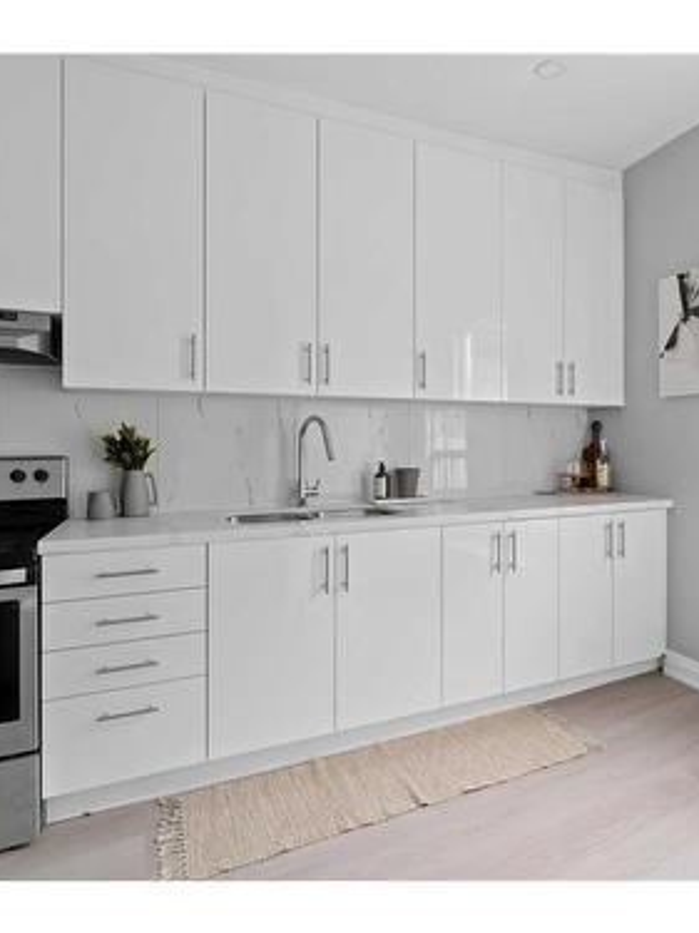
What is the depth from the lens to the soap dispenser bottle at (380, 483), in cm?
274.3
